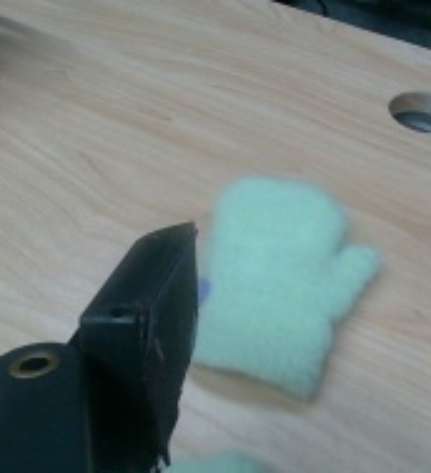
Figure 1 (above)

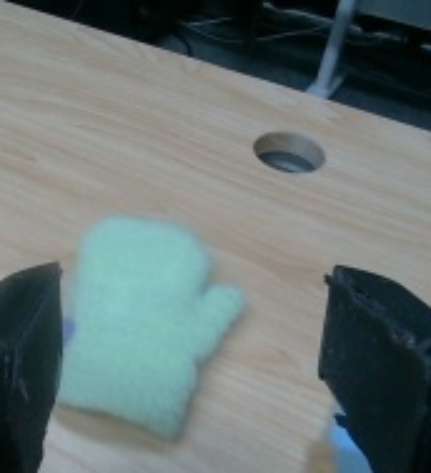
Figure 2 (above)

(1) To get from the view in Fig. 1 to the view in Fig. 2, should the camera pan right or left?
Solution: right
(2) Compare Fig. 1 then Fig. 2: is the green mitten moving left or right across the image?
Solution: left
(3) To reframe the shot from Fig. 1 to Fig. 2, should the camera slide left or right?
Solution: right
